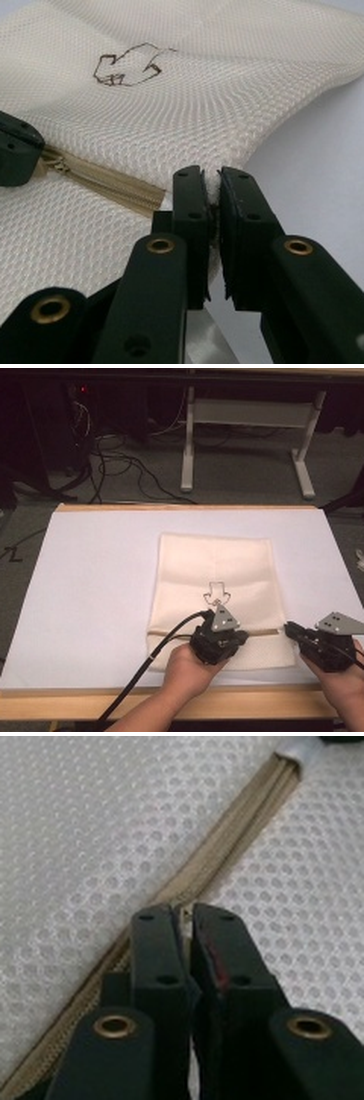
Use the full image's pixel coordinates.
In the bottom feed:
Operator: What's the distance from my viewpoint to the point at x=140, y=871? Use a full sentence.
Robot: The range from the camera to the point at x=140, y=871 is 11.2 cm.
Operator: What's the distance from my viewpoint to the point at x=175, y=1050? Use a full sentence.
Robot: The range from the camera to the point at x=175, y=1050 is 7.5 cm.
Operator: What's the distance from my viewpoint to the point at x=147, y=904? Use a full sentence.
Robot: The range from the camera to the point at x=147, y=904 is 11.3 cm.
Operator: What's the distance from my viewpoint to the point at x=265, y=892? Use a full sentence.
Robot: The range from the camera to the point at x=265, y=892 is 12.1 cm.
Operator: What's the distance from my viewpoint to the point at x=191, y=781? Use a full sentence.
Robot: The range from the camera to the point at x=191, y=781 is 12.3 cm.
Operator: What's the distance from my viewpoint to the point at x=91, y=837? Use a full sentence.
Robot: The range from the camera to the point at x=91, y=837 is 12.7 cm.
